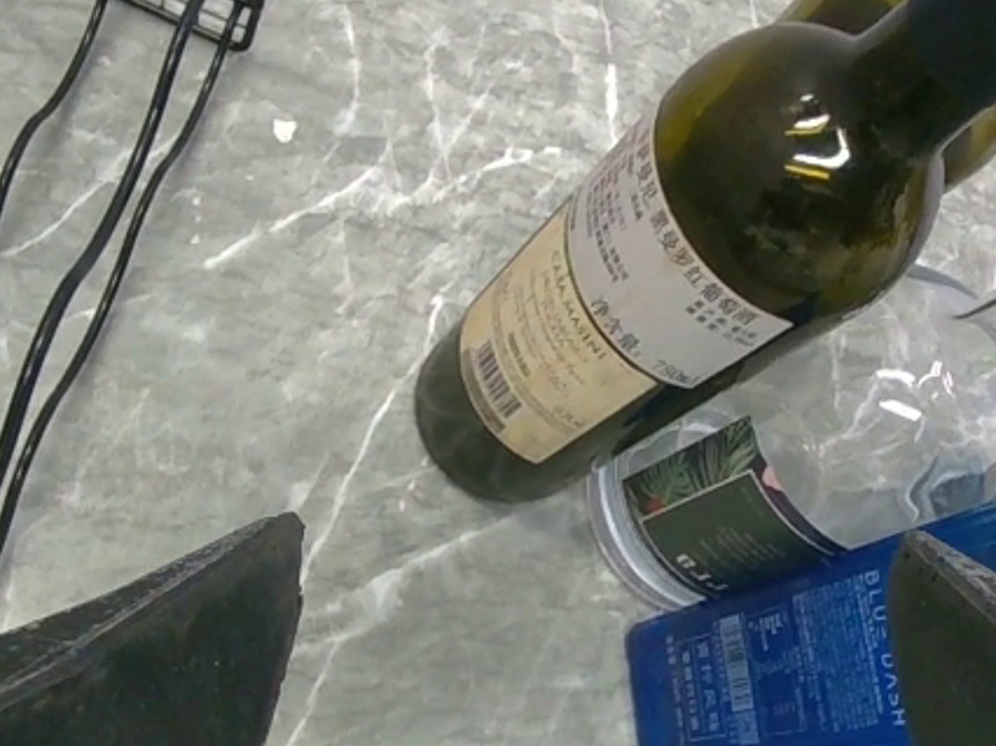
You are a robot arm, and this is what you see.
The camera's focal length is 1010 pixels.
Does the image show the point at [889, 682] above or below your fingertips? below
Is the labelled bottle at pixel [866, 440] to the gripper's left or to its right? right
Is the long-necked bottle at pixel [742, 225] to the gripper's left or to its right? right
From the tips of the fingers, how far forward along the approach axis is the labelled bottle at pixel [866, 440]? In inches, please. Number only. 4.1
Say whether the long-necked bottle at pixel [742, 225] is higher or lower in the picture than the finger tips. higher
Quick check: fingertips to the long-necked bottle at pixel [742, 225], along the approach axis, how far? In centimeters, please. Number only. 9.8
